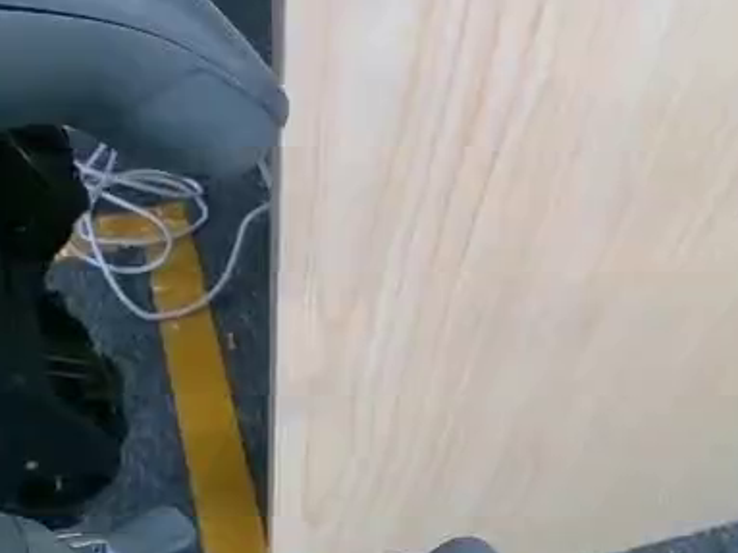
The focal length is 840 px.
[request] Estimate depth: the surface at 367,311. I need it in m.
[reply] 0.391
[request] Estimate depth: the surface at 631,189. I need it in m.
[reply] 0.379
[request] Estimate depth: the surface at 392,197. I need it in m.
[reply] 0.336
[request] Estimate depth: the surface at 652,367. I need it in m.
[reply] 0.526
